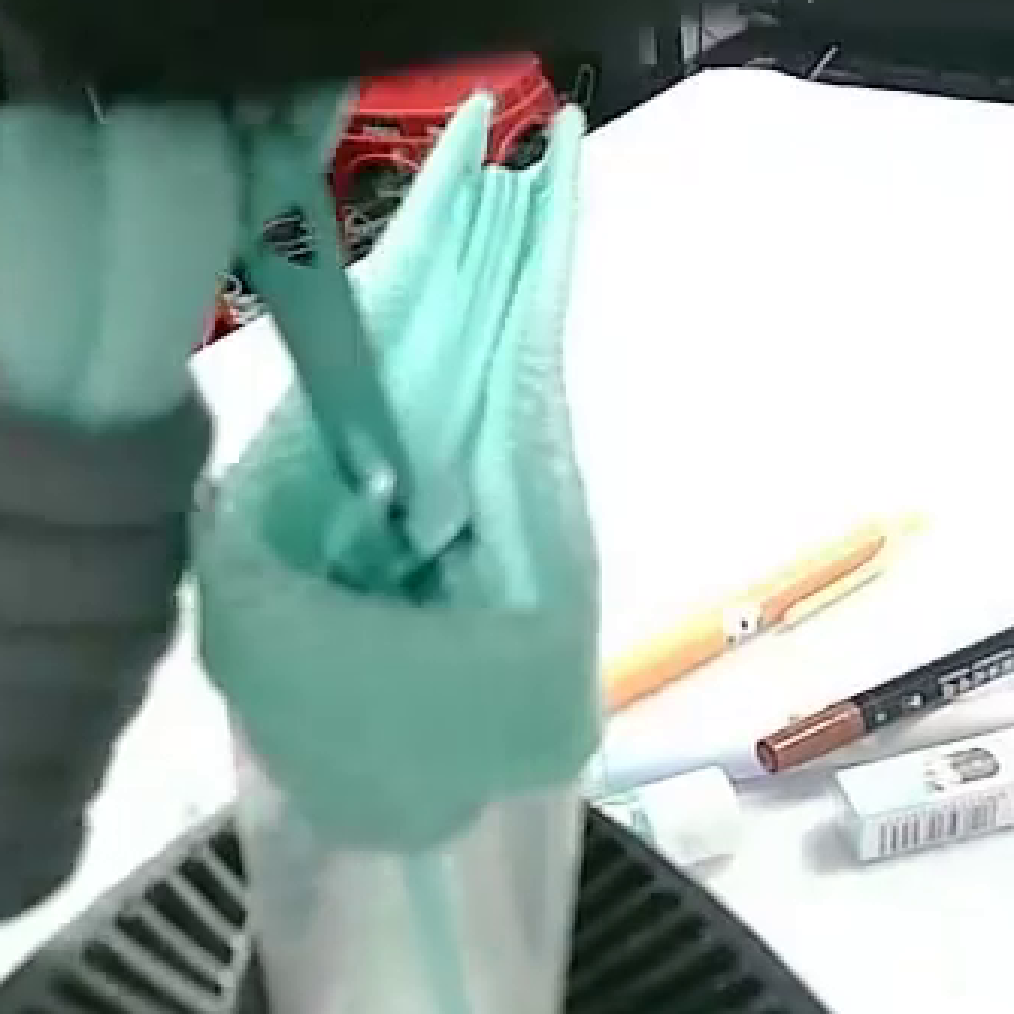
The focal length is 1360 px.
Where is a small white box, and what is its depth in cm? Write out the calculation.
Position in the image: (958, 788)
Opposite edges: (967, 740), (990, 834)
Size in the image = sqrt((990 - 967)^2 + (834 - 740)^2) = 97 px
Actual size ≈ 2.1 cm
Depth = focal length * actual size / size in the image = 1360 * 2.1 / 97 = 29.4 cm
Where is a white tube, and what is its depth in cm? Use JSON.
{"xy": [670, 821], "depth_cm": 31.1}
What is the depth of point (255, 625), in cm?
8.4
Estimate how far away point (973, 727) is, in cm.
32.4
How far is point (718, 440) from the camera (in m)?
0.436
